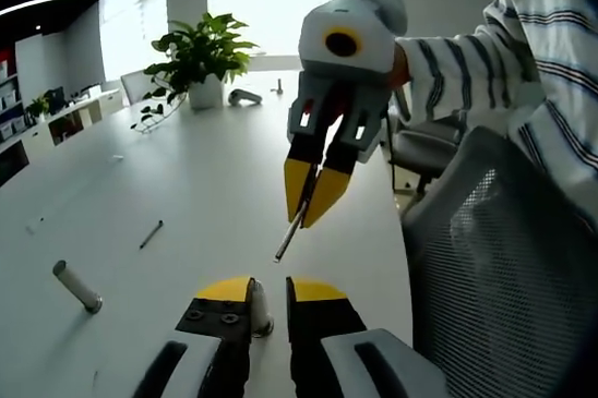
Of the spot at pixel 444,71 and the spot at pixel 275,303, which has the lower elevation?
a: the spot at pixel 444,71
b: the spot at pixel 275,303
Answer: b
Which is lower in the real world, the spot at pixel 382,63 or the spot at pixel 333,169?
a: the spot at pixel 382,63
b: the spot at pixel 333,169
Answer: b
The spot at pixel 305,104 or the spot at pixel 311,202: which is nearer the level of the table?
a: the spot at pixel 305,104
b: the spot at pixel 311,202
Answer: b
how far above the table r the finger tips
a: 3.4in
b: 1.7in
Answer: a
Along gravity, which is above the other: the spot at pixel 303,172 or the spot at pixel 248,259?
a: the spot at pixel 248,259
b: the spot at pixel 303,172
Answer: b
